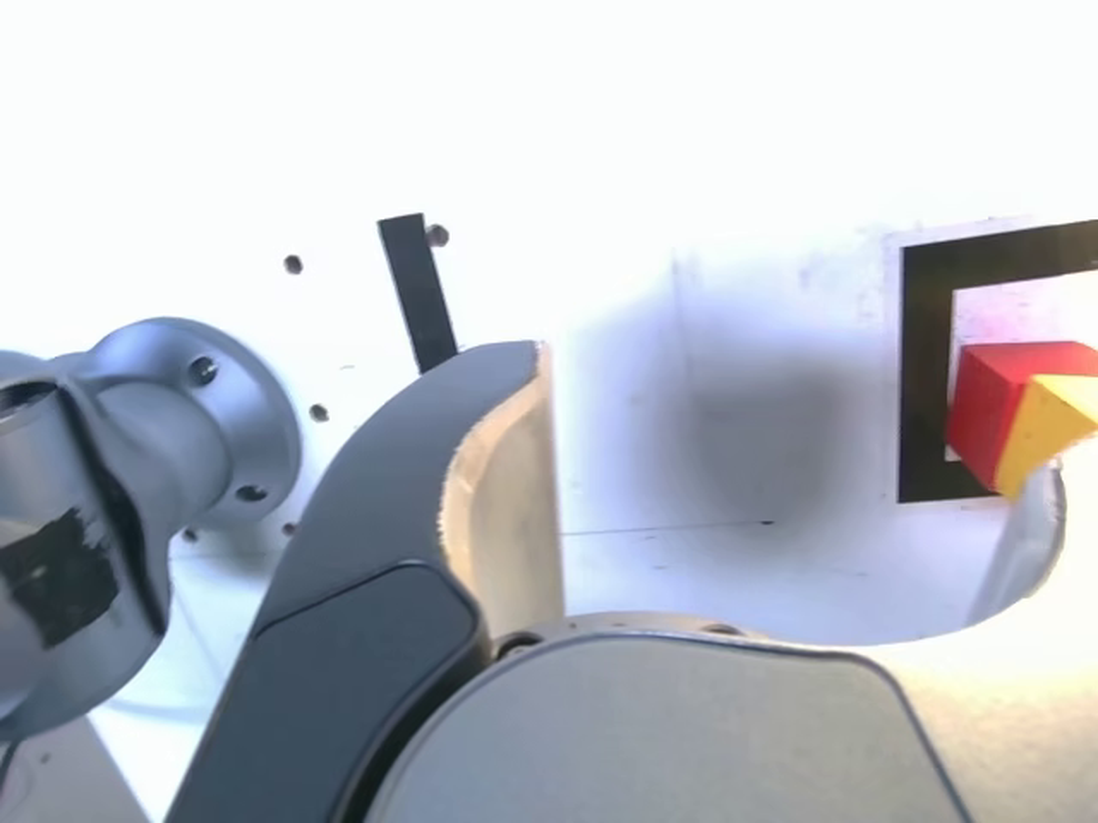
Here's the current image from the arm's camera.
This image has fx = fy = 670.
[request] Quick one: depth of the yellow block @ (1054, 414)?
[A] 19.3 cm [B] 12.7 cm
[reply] [A] 19.3 cm
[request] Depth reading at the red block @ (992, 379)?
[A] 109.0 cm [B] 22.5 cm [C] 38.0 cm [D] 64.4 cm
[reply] [B] 22.5 cm
